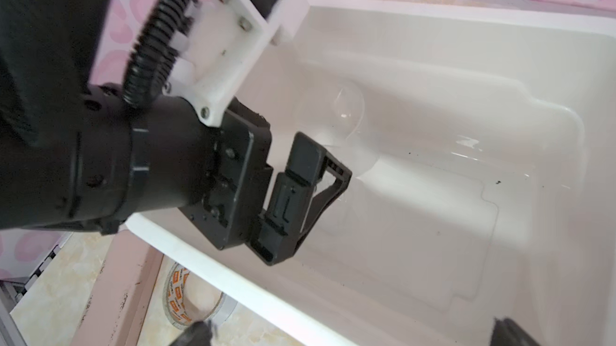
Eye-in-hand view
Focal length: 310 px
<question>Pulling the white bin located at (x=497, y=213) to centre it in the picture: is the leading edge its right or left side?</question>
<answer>left</answer>
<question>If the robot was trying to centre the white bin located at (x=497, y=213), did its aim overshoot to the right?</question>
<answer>no</answer>
